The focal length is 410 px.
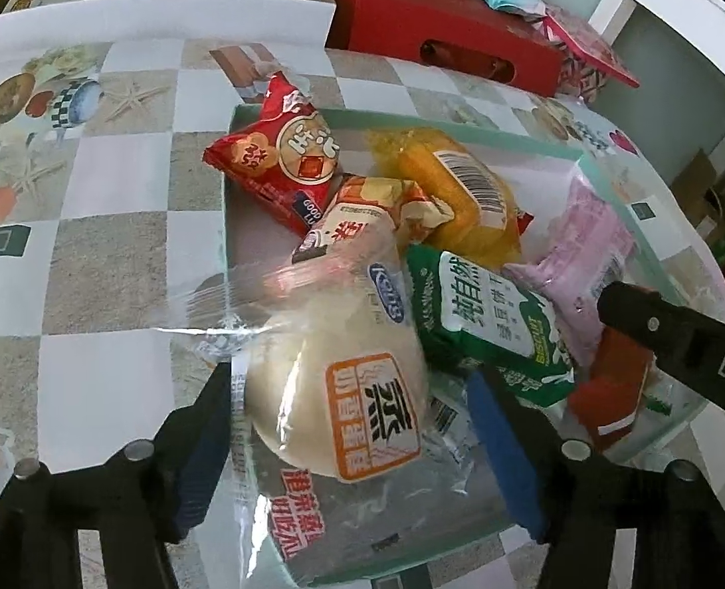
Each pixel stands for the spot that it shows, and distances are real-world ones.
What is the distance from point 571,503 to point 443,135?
19.9cm

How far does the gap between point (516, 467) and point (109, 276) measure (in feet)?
0.58

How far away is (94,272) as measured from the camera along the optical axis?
0.16 m

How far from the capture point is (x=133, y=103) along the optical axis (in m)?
0.22

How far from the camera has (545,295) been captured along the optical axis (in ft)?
0.58

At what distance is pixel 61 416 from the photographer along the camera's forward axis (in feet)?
0.41

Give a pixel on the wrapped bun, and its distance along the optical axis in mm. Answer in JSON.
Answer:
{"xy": [339, 397], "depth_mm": 95}

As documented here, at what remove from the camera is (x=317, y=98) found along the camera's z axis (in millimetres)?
272

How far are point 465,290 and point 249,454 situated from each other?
0.09m

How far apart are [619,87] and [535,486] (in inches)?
46.66

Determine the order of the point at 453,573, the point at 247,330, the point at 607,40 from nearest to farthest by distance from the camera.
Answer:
1. the point at 247,330
2. the point at 453,573
3. the point at 607,40

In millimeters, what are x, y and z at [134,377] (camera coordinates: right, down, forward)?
(-93, 35, 146)

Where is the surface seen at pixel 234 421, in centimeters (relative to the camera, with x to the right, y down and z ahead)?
(-3.3, 3.4, 9.9)

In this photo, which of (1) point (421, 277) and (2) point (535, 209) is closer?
(1) point (421, 277)

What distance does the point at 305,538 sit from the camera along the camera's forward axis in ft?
0.30

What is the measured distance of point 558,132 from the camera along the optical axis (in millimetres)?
371

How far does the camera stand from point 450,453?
0.460ft

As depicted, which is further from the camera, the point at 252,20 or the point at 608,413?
the point at 252,20
